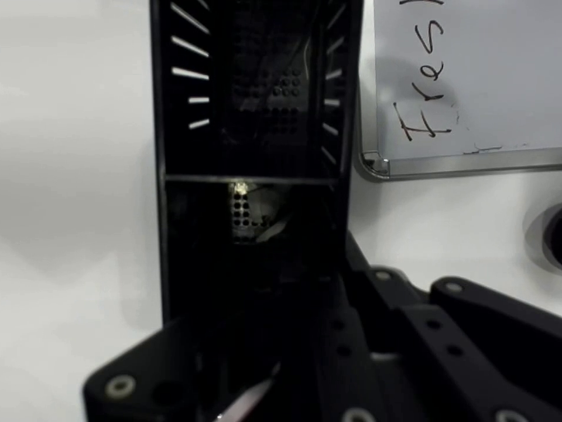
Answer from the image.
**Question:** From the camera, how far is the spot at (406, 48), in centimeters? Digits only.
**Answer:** 30.3

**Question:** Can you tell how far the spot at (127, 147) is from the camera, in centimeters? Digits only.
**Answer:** 33.1

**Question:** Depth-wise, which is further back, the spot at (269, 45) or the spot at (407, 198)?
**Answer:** spot at (407, 198)

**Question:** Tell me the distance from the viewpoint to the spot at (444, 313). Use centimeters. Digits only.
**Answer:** 10.5

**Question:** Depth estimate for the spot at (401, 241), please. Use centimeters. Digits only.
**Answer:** 33.7

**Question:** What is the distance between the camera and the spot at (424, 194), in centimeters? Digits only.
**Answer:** 32.8

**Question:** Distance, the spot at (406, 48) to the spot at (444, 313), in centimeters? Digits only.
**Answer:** 24.5

